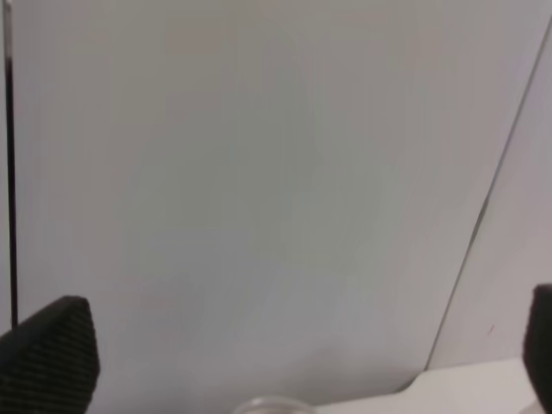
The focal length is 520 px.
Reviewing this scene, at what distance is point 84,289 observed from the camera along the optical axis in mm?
402

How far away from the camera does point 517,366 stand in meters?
0.651
